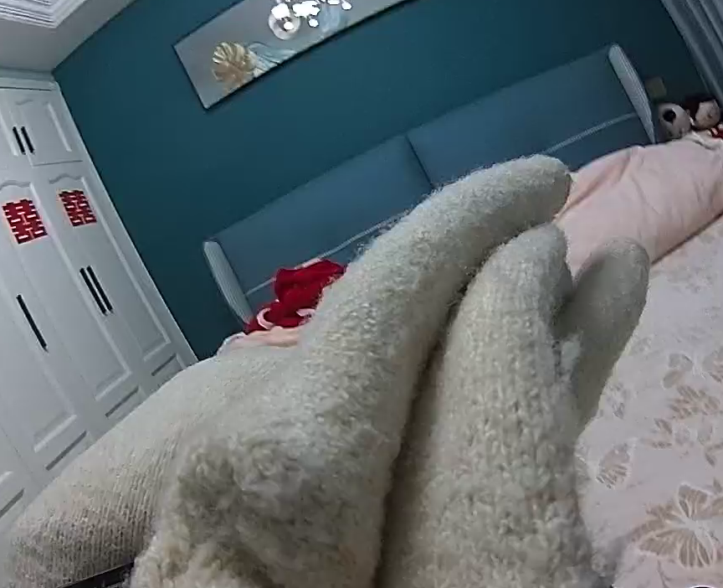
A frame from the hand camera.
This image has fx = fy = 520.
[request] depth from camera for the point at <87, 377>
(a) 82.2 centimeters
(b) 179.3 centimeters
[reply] b
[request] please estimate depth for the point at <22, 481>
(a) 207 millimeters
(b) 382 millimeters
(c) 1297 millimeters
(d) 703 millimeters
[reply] c
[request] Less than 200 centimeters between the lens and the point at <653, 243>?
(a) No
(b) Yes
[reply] b
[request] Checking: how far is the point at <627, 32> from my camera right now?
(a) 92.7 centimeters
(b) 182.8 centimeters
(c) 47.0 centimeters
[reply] b
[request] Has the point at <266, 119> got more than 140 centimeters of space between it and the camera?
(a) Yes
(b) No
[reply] a
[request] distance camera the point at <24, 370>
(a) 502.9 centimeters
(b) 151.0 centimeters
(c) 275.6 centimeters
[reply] b
